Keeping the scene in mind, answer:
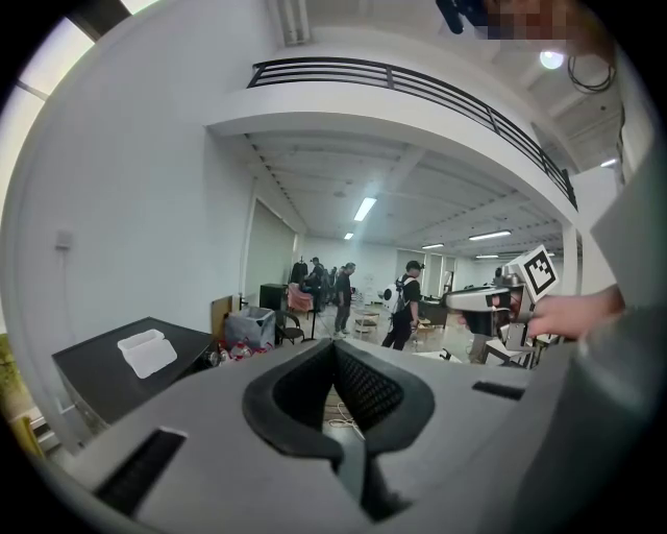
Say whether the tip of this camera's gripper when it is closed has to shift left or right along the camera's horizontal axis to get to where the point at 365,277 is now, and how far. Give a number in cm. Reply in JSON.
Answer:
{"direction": "right", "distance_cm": 114.5}

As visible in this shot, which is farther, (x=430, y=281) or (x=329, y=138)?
(x=430, y=281)

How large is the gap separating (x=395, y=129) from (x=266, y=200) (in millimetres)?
2538

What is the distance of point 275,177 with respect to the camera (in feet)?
8.332

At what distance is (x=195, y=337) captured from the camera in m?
0.572

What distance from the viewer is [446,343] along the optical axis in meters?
3.038

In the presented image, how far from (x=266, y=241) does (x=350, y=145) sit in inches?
100.18

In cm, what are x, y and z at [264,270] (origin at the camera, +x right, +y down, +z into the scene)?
(-148.2, 17.0, 338.5)

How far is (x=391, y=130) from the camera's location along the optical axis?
104.4 centimetres

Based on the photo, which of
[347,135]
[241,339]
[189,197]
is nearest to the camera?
[189,197]

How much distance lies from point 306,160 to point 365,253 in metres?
3.792

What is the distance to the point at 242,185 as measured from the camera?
1.849 meters

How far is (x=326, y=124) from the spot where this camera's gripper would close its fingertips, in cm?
154.5

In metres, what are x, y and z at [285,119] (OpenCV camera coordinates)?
(-0.376, -1.190, 1.017)

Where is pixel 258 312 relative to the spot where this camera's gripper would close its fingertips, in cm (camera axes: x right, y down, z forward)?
(-106.4, 67.6, 206.0)

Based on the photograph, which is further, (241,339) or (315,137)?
(241,339)

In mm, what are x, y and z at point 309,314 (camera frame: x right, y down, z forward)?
(-636, 1515, 4516)

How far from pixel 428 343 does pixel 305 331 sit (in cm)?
288.4

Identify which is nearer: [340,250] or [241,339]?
[241,339]

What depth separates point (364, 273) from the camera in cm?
520.8

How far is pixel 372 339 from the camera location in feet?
10.815

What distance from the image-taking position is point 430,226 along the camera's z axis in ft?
13.359

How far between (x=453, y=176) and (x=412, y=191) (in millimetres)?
773

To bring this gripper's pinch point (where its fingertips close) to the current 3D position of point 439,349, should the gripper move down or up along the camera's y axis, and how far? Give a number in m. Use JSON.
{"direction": "down", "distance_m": 1.834}

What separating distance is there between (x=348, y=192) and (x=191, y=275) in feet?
9.121

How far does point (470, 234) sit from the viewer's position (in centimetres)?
391.8

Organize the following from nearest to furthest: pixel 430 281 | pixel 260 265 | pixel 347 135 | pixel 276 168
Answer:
1. pixel 347 135
2. pixel 276 168
3. pixel 260 265
4. pixel 430 281
